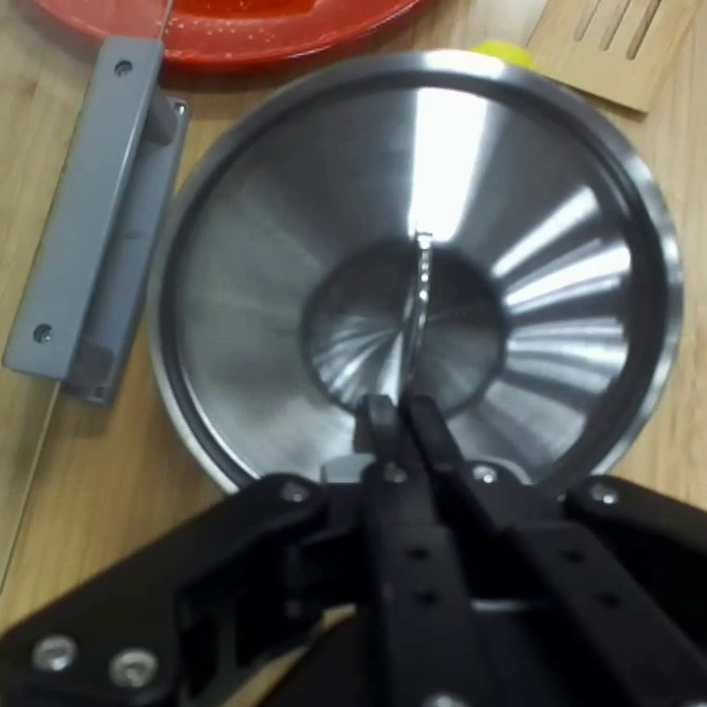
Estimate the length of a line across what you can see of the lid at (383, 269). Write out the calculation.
Actual size ≈ 13.1 cm
Edges: (154, 270), (678, 269)
Size in pixels = sqrt((678 - 154)^2 + (270 - 269)^2) = 524 px
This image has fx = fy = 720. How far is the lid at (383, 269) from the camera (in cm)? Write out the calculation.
Distance from the camera = focal length * actual size / size in pixels = 720 * 13.1 / 524 = 18.0 cm
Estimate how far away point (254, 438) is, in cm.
19.1
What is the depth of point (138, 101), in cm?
25.7
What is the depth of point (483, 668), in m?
0.074
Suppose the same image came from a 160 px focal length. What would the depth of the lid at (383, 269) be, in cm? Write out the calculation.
Distance from the camera = focal length * actual size / size in pixels = 160 * 13.1 / 524 = 4.0 cm
